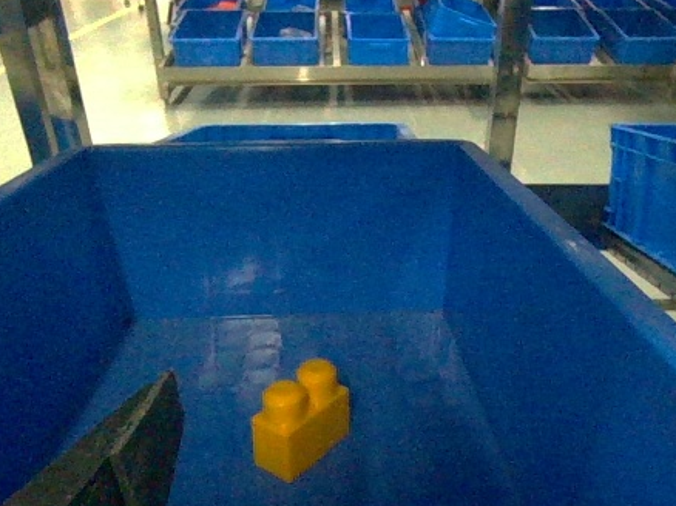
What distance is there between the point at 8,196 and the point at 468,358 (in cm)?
35.3

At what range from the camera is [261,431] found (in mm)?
390

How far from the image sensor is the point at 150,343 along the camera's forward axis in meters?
0.565

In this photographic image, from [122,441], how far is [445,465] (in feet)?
1.167

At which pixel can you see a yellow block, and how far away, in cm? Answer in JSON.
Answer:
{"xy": [300, 418], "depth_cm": 38.9}

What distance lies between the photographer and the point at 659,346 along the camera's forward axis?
0.217 metres

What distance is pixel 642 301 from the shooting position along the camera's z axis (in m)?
0.248

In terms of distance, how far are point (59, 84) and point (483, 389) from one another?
28.73 inches

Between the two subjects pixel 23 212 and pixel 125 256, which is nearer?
pixel 23 212

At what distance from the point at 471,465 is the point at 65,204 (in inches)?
14.25

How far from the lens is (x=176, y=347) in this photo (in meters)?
0.555

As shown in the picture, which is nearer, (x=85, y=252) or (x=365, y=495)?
(x=365, y=495)

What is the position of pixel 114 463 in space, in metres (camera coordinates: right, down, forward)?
(-0.028, 0.027, 0.081)

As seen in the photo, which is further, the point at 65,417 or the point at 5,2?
the point at 5,2

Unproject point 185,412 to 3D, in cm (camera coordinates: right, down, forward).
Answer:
(-11.2, 11.8, 46.8)

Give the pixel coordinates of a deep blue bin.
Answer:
(273, 221)

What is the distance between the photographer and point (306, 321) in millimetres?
591

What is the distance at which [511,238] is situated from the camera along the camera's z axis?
39.1 centimetres

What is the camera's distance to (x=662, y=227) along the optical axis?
0.798 meters
